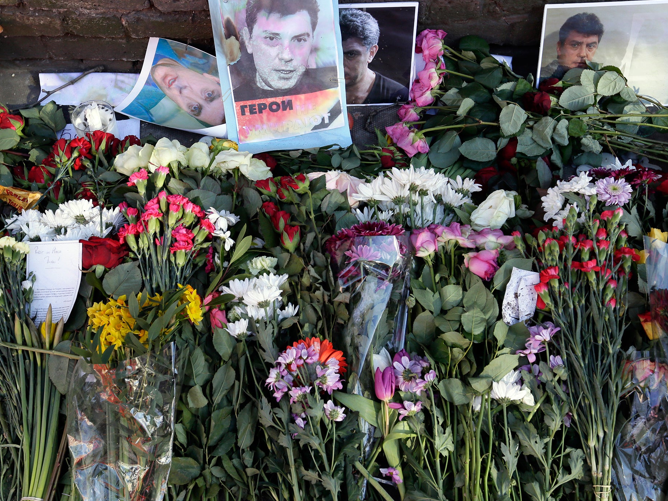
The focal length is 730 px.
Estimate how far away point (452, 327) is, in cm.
104.1
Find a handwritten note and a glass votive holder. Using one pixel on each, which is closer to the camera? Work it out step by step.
Handwritten note: pixel (54, 278), depth ≈ 111.1 cm
Glass votive holder: pixel (94, 118), depth ≈ 135.8 cm
Depths: 111.1 < 135.8
Closer to the camera: handwritten note
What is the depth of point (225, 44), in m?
1.44
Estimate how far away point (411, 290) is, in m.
1.08
